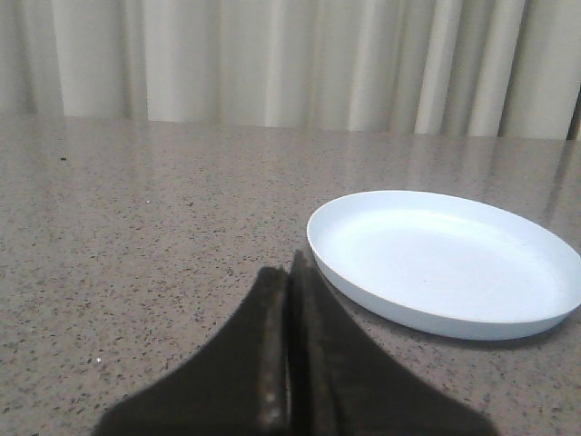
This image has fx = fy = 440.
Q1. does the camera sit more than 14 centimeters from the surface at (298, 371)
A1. No.

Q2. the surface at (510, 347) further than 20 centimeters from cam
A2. Yes.

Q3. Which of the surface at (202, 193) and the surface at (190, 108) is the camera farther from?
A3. The surface at (190, 108).

